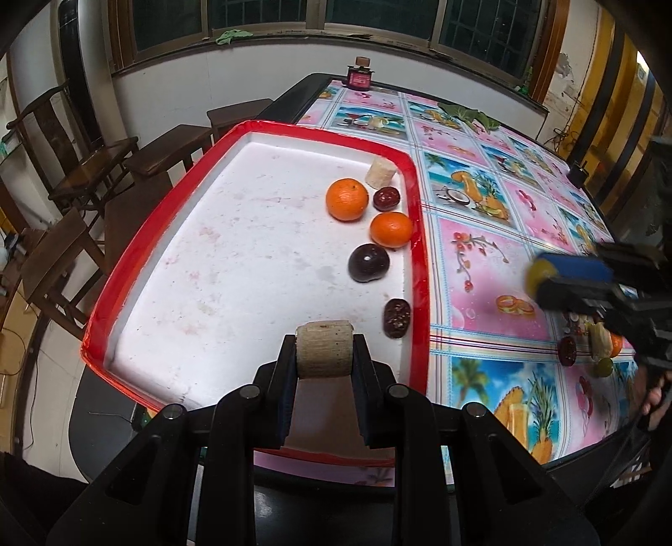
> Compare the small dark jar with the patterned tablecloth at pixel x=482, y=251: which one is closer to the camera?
The patterned tablecloth.
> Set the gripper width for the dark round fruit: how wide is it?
3.0 cm.
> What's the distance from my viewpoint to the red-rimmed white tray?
15.2 cm.
